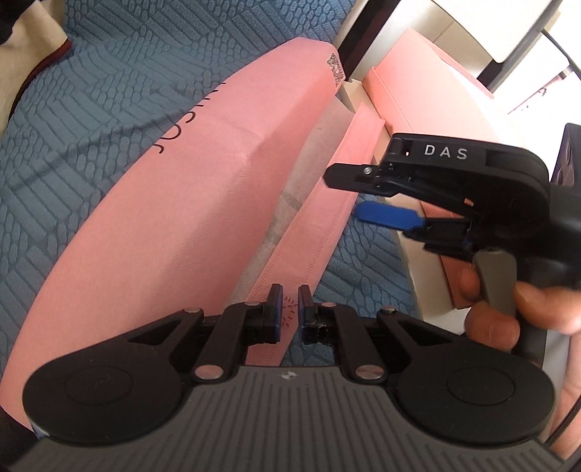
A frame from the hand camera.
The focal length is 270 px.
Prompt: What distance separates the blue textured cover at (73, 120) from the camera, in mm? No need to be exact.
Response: 168 millimetres

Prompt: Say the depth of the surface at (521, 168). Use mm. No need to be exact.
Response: 87 millimetres

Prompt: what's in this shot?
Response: A hand holds a black and grey handheld tool over pink material lying on a blue textured cloth, with black gripper jaws at the bottom of the view.

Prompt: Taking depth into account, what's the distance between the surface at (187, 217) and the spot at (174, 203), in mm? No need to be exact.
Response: 10 millimetres

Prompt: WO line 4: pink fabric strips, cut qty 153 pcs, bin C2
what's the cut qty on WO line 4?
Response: 153 pcs

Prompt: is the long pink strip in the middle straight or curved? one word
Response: Straight

